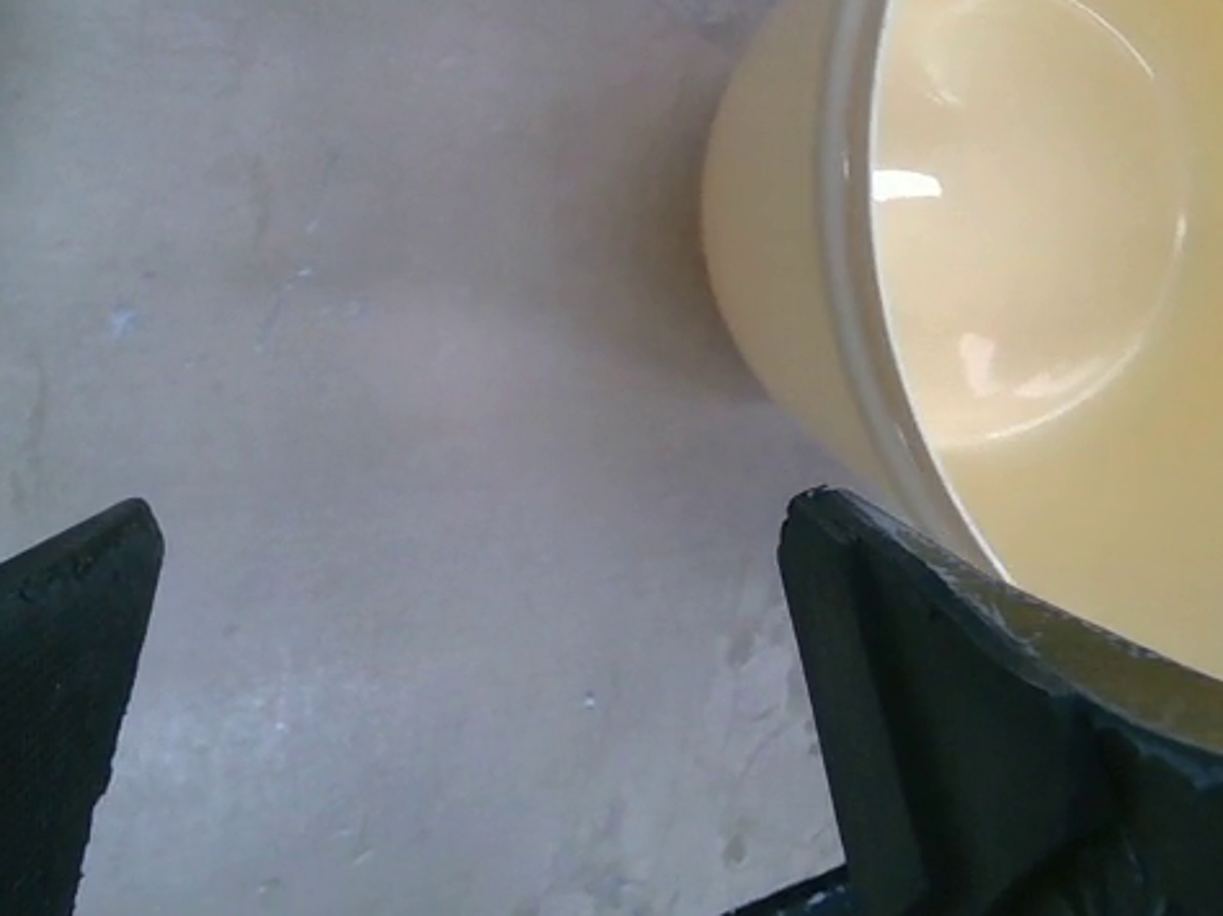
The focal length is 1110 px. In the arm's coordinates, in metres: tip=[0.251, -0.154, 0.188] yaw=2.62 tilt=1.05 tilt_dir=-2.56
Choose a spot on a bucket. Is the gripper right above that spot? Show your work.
Bucket: pixel (1164, 150)
Where the gripper would land: (88, 454)
Gap right in the picture ~ 0.263 m
Gap up in the picture ~ 0.090 m
Picture right, in the arm's axes = (cos(yaw), sin(yaw)) = (cos(2.62), sin(2.62)) = (-0.867, 0.498)
Picture up, in the arm's axes = (-sin(yaw), cos(yaw)) = (-0.498, -0.867)
Move = gap right * picture right + gap up * picture up = 0.263 * (-0.867, 0.498) + 0.090 * (-0.498, -0.867) = (-0.273, 0.053) m
Target = tip + move = (0.251, -0.154) + (-0.273, 0.053) = (-0.022, -0.101) m
Distance to move = sqrt((-0.273)**2 + 0.053**2) = 0.278 m
Lined up (within 0.02 m)? 0.278 >= 0.02, so no
